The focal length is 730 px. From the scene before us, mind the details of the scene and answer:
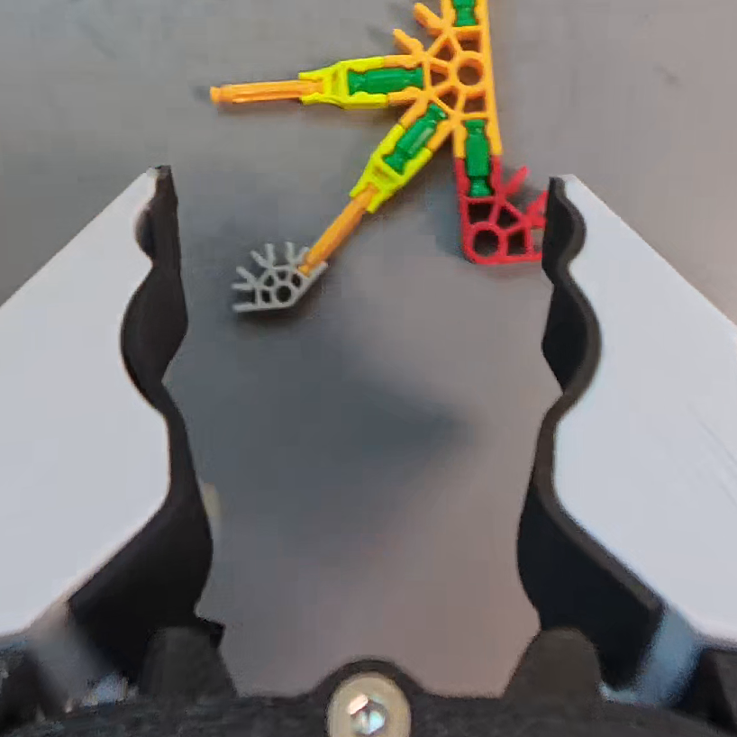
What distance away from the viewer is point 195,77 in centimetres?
15.9

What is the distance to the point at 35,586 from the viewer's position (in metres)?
0.07

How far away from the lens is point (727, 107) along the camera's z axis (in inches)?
6.28

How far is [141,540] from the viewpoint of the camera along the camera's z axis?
0.234ft

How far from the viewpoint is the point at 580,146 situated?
16.1cm

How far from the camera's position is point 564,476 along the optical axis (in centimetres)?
7.8

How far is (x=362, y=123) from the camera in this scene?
161 mm

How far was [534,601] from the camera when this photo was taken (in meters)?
0.08

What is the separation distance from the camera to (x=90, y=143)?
6.36 inches
